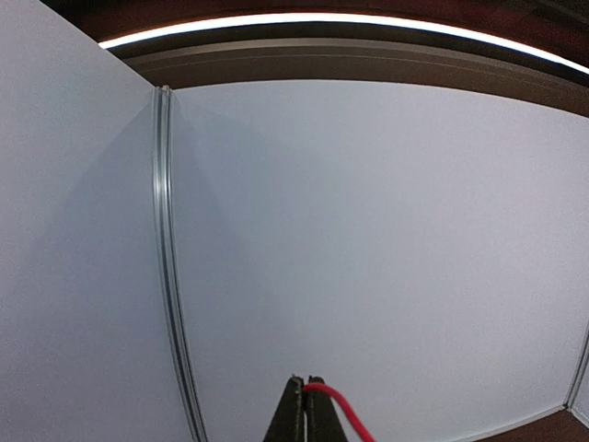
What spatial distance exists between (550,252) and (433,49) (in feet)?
8.268

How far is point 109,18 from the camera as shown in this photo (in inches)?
80.24

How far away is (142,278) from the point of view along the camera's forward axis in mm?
517

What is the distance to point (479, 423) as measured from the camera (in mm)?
684

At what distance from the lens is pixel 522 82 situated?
8.066ft

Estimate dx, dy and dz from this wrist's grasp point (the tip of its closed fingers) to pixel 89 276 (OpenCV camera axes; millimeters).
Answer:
(-293, 10, 262)

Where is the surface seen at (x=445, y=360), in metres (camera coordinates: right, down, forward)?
(0.351, 0.318, 0.659)

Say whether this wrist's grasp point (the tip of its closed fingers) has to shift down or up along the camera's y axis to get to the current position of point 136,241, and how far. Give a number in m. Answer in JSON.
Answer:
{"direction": "up", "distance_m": 0.033}

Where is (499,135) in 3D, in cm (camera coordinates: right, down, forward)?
(46.1, -22.2, 60.3)

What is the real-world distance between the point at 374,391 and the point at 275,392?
235 mm

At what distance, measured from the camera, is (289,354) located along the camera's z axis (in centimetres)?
64.8

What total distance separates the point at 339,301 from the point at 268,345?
7.23 inches

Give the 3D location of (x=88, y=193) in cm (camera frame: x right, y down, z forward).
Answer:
(-29.7, -5.1, 35.9)

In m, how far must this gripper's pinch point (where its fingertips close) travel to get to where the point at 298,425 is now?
0.026

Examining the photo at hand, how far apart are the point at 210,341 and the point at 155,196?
0.335 meters

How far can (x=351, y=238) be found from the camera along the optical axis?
24.57 inches

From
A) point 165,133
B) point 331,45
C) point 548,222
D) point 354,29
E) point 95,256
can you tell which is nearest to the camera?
point 95,256

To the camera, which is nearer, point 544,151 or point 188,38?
point 544,151

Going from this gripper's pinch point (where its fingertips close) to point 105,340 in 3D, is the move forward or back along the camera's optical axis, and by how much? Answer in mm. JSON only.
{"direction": "forward", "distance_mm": 278}

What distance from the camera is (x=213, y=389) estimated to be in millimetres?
655

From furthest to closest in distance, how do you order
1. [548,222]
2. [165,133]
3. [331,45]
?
[331,45]
[548,222]
[165,133]

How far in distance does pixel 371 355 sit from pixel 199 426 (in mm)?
471

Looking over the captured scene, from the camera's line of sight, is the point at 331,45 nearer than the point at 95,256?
No

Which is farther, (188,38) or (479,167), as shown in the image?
(188,38)

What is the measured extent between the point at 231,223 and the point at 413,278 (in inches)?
15.85

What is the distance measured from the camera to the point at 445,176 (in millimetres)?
613

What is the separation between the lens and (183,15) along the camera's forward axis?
2.093m
